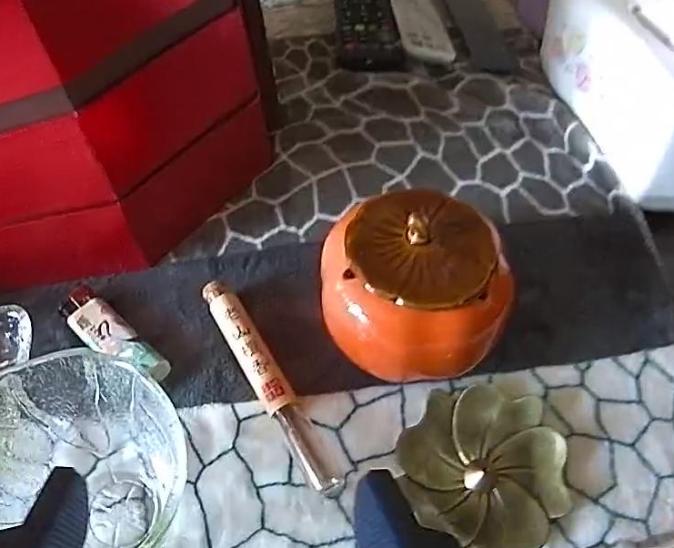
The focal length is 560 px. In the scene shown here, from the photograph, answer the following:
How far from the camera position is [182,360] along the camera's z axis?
0.275 meters

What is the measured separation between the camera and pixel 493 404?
253mm

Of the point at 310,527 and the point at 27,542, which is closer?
the point at 27,542

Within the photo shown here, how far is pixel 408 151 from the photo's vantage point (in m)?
0.364

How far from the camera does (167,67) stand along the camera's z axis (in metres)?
0.253

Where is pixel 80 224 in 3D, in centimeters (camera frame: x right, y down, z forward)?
(-13.4, -2.9, 27.6)

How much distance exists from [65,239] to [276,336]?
0.418 ft

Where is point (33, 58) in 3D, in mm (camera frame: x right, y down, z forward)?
(-118, -93, 194)

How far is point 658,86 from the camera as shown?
275 millimetres

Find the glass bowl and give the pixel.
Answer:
(62, 459)

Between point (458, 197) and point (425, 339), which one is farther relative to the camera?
point (458, 197)

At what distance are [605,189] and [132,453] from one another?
12.66 inches

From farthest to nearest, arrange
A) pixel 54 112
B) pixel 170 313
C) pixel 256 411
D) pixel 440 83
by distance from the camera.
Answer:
pixel 440 83, pixel 170 313, pixel 256 411, pixel 54 112

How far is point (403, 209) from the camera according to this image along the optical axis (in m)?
0.250

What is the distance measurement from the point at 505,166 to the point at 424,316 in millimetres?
176

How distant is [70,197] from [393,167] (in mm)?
197

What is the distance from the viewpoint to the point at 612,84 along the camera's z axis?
31.2 centimetres

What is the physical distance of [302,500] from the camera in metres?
0.231
